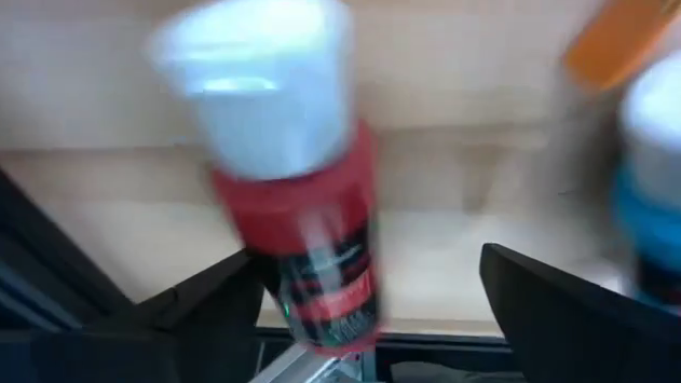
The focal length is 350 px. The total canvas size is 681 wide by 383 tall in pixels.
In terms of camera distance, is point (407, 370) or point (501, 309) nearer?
point (501, 309)

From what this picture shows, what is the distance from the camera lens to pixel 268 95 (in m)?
0.061

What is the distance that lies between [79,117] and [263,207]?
0.058m

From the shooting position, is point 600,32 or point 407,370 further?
point 407,370

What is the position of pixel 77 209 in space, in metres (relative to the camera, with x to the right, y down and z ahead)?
(-0.090, 0.006, 0.119)

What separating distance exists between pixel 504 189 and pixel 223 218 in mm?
90

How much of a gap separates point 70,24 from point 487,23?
0.275ft

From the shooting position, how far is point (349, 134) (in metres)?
0.078

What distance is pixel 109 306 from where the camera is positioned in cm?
15.1

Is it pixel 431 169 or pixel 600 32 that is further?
pixel 431 169

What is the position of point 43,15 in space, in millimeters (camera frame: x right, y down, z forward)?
(-60, -35, 71)

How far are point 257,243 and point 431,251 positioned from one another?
72 mm

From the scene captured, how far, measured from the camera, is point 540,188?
10.0 cm

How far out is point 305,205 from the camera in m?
0.071

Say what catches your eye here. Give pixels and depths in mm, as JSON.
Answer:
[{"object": "red bottle", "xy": [310, 246], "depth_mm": 78}]

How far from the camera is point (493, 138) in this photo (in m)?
0.088

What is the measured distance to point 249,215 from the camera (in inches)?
2.90

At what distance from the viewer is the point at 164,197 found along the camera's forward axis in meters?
0.113
